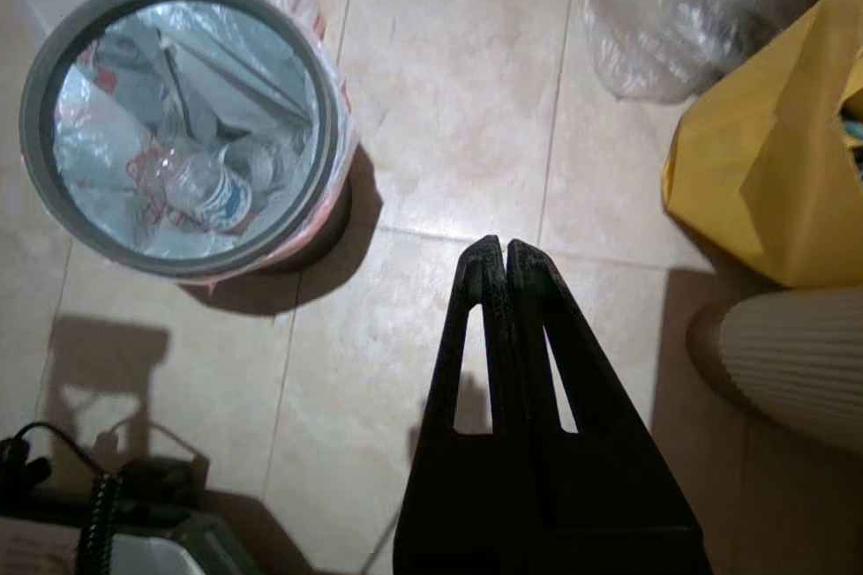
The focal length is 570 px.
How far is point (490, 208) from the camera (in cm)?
76.4
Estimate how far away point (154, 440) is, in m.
0.728
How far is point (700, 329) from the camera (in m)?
0.722
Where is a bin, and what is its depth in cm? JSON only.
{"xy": [32, 159], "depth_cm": 46.9}
